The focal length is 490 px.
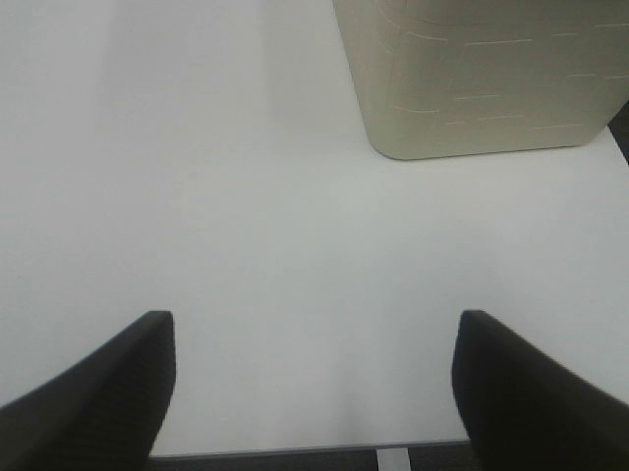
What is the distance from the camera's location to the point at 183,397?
0.311m

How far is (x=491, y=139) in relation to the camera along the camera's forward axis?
41.2 centimetres

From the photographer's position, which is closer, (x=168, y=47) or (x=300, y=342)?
(x=300, y=342)

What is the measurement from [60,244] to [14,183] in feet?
0.238

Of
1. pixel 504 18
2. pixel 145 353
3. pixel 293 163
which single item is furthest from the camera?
pixel 293 163

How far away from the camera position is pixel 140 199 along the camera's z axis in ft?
1.269

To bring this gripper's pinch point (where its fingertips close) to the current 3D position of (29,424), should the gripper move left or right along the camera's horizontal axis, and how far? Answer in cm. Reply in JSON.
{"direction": "left", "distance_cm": 4.1}

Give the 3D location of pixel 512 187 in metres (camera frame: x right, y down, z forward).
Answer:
(0.164, -0.026, 0.409)

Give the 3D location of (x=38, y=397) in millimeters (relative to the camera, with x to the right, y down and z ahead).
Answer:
(-43, 28, 78)

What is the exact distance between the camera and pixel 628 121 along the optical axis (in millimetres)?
453

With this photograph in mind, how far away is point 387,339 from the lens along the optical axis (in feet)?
1.102

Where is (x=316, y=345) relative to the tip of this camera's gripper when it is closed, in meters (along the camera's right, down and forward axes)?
(0.001, 0.055, 0.211)

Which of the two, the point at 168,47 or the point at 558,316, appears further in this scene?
the point at 168,47

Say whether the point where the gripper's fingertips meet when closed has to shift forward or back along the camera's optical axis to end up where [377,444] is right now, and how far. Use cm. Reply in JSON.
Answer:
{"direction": "forward", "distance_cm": 18.1}

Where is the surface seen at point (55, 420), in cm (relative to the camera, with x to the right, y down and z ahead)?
(-3.7, 2.9, 7.1)

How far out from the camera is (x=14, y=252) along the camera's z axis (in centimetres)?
35.8

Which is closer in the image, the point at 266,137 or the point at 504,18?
the point at 504,18

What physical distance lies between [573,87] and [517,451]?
34.0 cm

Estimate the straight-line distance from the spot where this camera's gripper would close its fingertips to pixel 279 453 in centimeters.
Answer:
21.0

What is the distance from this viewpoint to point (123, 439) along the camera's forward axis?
90 mm

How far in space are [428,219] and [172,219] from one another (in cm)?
19.9

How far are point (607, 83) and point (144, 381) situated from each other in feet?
1.250

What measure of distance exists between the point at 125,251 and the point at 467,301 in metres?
0.251

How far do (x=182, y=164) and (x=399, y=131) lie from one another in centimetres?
17.9

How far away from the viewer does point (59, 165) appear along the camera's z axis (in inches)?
15.74

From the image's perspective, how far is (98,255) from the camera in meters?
0.359

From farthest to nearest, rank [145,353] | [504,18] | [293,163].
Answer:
[293,163], [504,18], [145,353]
